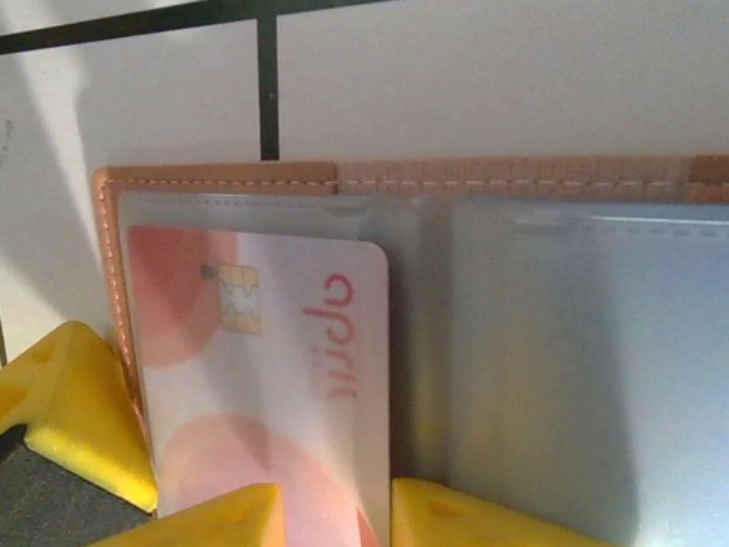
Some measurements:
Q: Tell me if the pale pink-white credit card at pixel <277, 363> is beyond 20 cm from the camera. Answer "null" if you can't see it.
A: no
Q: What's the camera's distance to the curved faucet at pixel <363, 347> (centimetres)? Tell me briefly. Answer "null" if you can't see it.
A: null
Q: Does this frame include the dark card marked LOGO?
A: no
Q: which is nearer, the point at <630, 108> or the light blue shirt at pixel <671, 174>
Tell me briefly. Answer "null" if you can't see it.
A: null
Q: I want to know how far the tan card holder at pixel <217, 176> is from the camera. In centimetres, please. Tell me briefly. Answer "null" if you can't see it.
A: Somewhere near 10.0 cm.
